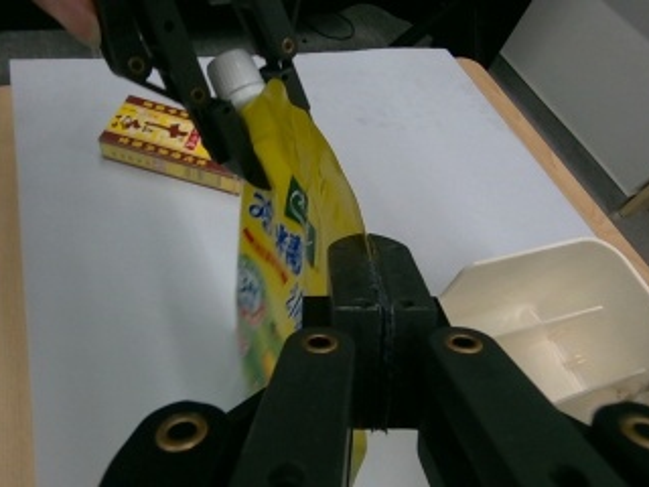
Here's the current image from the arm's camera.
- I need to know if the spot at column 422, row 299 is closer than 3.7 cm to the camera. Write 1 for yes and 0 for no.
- 0
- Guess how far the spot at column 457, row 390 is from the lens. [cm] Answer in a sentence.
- The distance between the lens and the spot at column 457, row 390 is 6.1 cm.
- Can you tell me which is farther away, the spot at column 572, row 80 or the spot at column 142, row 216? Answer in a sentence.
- Given the spot at column 572, row 80 and the spot at column 142, row 216, the farther one from the lens is the spot at column 572, row 80.
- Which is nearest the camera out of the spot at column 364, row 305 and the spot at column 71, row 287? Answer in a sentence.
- Of the spot at column 364, row 305 and the spot at column 71, row 287, nearest the camera position is the spot at column 364, row 305.
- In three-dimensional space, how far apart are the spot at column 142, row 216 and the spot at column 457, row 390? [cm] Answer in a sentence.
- The distance separating the spot at column 142, row 216 and the spot at column 457, row 390 is roughly 33.2 cm.
